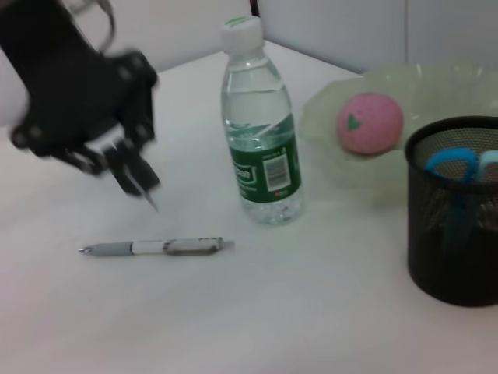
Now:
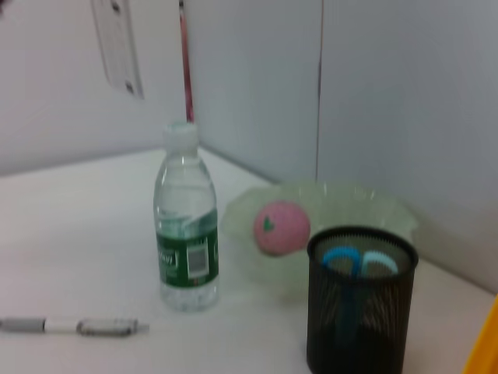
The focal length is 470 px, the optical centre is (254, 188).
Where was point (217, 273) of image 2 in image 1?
[300, 183]
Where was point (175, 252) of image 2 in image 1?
[251, 165]
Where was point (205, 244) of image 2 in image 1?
[283, 155]
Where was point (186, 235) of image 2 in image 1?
[261, 148]
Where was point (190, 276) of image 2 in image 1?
[270, 190]
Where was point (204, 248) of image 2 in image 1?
[282, 160]
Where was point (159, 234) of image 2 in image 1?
[231, 147]
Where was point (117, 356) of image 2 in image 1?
[205, 276]
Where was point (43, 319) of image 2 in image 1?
[130, 243]
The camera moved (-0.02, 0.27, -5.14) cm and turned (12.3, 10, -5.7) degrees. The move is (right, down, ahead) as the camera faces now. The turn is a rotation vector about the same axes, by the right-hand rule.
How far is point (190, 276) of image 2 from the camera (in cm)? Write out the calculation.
In image 1: (270, 190)
Lens distortion: small
Without the rotation = (270, 190) rotated by (-12.3, -10, 5.7) degrees = (181, 291)
Shift in y = 291 - 276 = 15 px
Pixels from centre = 291 - 188 = 103 px
Depth = (focal length * move down - pixels from centre * move ahead) / shift = (470 * 0.27 - 103 * (-5.14)) / 15 = (126.9 - (-529.42)) / 15 = 656.32 / 15 = 43.8 cm
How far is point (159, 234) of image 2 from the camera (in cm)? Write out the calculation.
In image 1: (231, 147)
Lens distortion: small
Without the rotation = (231, 147) rotated by (-12.3, -10, 5.7) degrees = (146, 242)
Shift in x = 146 - 159 = -13 px
Pixels from centre = 146 - 254 = -108 px
Depth = (focal length * move right - pixels from centre * move ahead) / shift = (470 * (-0.02) - (-108) * (-5.14)) / (-13) = (-9.4 - 555.12) / (-13) = -564.52 / (-13) = 43.4 cm
